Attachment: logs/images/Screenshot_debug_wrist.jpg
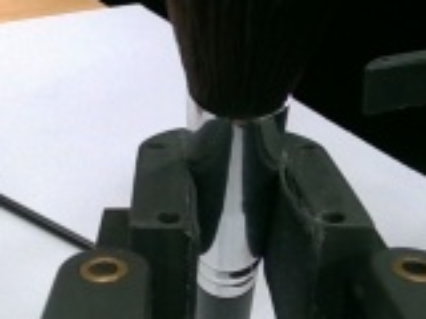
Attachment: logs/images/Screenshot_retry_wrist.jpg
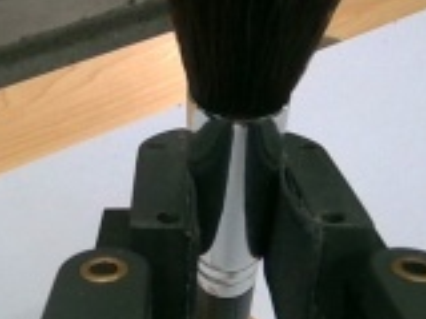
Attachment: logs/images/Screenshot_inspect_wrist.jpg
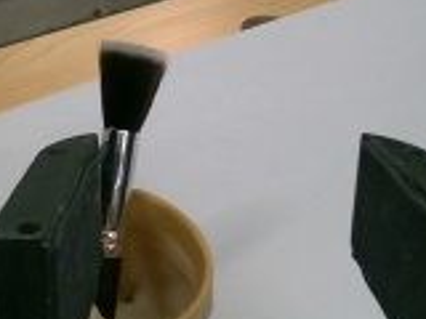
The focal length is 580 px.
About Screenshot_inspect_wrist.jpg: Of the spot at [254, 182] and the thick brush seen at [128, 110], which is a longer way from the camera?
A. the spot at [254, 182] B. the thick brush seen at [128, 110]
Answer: A
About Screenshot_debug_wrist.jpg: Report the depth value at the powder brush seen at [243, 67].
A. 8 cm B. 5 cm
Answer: A
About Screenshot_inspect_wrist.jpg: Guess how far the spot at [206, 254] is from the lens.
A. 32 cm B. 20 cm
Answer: B
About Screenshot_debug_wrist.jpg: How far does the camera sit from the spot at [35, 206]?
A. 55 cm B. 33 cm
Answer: B
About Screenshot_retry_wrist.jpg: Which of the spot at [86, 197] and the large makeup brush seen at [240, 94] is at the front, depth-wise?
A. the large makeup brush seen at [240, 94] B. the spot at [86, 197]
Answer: A
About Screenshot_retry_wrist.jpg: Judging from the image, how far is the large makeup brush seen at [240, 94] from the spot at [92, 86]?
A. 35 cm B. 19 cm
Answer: A
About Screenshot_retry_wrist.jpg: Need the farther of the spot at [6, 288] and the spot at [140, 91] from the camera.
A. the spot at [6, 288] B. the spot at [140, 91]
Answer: B
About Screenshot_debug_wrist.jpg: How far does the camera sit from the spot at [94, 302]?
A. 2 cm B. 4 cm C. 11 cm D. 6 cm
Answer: D
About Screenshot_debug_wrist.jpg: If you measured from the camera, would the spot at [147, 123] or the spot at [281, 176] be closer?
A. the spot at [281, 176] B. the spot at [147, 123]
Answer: A
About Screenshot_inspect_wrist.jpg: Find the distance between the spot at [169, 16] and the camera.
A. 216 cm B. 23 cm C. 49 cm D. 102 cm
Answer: C
